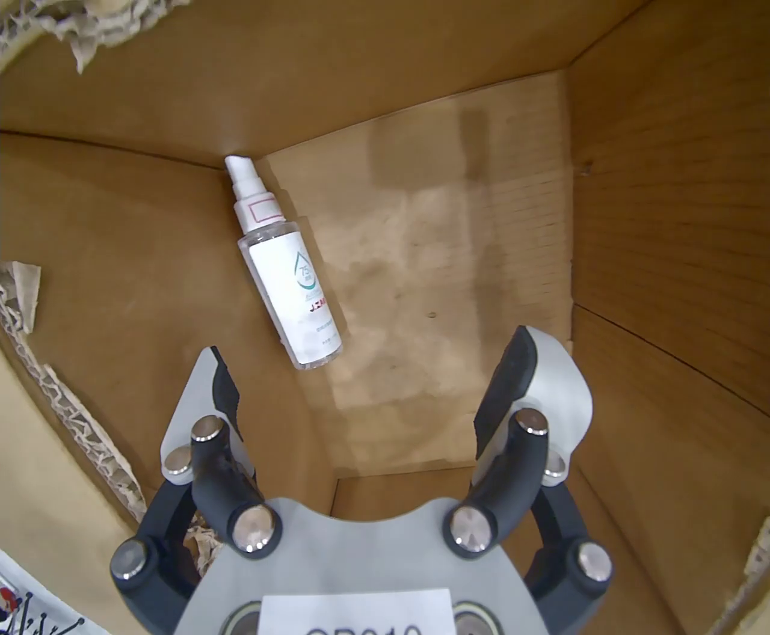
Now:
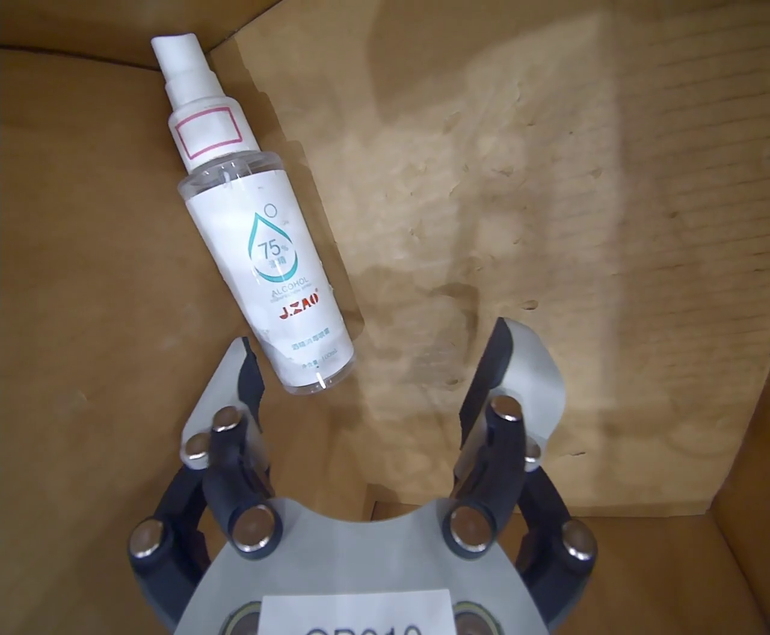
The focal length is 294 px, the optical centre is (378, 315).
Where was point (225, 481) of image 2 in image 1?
on the gripper
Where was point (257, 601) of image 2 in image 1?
on the gripper
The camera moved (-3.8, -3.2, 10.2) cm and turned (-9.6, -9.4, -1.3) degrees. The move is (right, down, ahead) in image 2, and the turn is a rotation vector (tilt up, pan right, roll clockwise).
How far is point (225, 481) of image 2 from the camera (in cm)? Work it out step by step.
Match in image 1: it moves with the camera, so can't triangulate
Depth ≈ 6.9 cm
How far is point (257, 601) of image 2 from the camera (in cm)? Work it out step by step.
Match in image 1: it moves with the camera, so can't triangulate
Depth ≈ 5.0 cm
